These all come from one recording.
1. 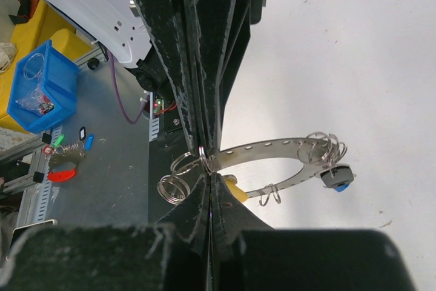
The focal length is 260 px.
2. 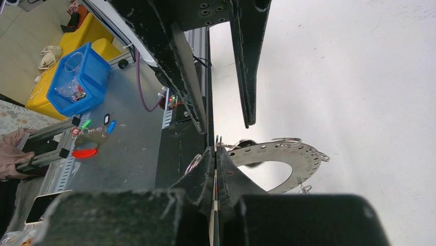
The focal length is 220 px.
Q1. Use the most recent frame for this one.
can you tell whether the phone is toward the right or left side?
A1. left

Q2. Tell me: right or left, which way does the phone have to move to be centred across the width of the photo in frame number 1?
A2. right

